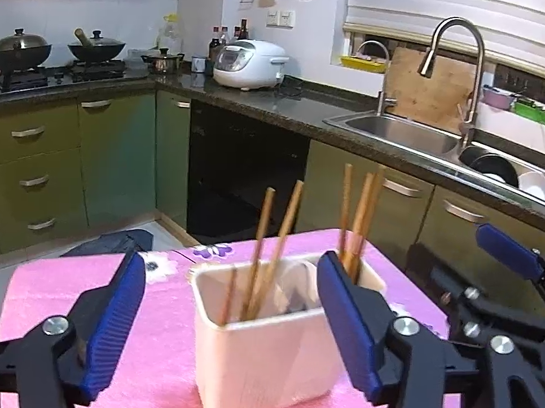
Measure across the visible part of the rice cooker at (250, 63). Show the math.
Physical span ≈ 29.6 cm
Edges: (218, 56), (283, 72)
Span in the image = √((283 − 218)² + (72 − 56)²) = 67 px
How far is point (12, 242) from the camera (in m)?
1.360
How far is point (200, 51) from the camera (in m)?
2.031
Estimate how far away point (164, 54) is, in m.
1.872
